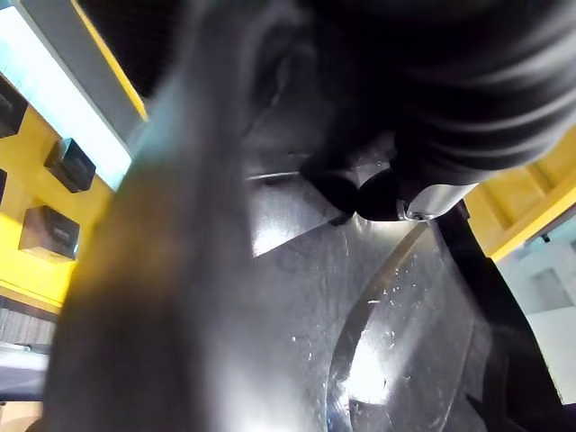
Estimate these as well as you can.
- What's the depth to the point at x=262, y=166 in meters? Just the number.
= 0.101
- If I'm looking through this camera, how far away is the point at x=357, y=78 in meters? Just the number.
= 0.062
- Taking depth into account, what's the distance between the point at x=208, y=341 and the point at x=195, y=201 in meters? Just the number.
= 0.033
